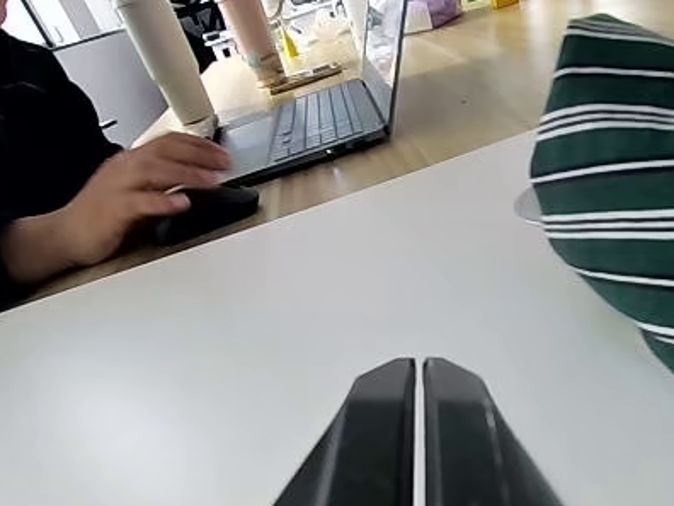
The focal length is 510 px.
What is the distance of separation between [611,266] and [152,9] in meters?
0.883

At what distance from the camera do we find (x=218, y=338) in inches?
11.55

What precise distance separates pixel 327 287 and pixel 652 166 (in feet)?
0.593

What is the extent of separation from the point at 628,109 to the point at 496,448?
0.161 meters

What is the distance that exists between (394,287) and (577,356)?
110 millimetres

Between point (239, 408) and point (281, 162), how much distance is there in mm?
344

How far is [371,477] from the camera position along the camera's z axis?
61mm

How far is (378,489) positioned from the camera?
59 mm

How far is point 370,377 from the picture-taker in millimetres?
84

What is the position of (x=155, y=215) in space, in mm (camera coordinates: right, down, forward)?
(-155, -30, 478)

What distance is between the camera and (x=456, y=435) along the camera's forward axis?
65mm

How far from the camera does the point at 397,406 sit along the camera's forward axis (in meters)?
0.072

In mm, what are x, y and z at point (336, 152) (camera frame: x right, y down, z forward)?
(1, -98, 533)

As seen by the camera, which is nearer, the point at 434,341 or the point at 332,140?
the point at 434,341

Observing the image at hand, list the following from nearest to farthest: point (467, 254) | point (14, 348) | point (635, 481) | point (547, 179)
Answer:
point (635, 481) < point (547, 179) < point (467, 254) < point (14, 348)

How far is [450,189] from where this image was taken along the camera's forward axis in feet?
1.156

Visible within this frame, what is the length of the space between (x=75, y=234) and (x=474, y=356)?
403 millimetres

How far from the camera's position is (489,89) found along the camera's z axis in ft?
1.801

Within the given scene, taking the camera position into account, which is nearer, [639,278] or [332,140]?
[639,278]

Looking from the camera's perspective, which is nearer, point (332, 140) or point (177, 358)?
point (177, 358)

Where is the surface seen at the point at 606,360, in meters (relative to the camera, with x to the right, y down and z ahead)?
(0.102, 0.040, 0.182)

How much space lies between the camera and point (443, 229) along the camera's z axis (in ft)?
1.017

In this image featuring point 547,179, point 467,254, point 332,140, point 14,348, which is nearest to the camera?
point 547,179
